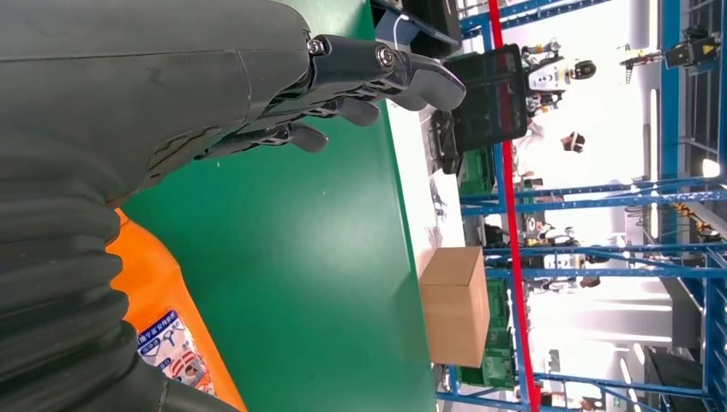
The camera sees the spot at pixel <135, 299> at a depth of 21.0 cm.
